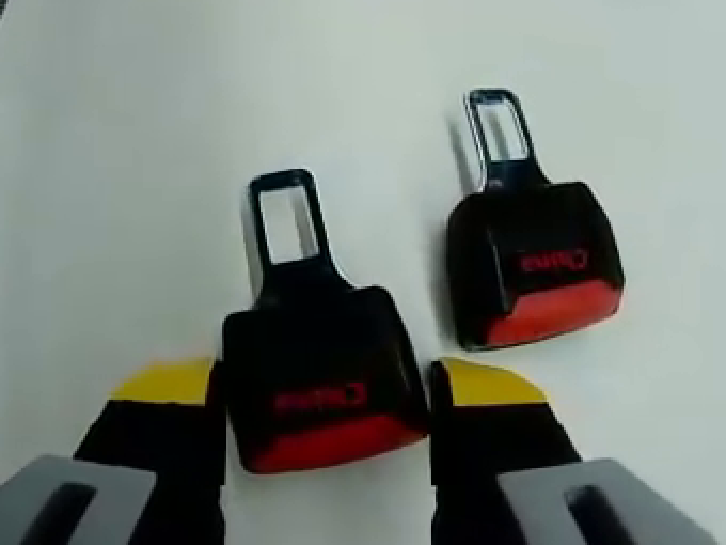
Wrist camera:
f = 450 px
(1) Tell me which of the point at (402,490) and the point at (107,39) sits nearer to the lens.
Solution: the point at (402,490)
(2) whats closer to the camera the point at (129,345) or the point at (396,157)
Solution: the point at (129,345)
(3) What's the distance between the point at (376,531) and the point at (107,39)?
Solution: 21.8 centimetres
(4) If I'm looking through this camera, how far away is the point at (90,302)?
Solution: 13.1 centimetres
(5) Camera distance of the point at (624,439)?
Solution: 13.7 centimetres
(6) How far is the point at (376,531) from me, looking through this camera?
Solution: 12.4 centimetres
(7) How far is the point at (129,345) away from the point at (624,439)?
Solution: 17.1 centimetres
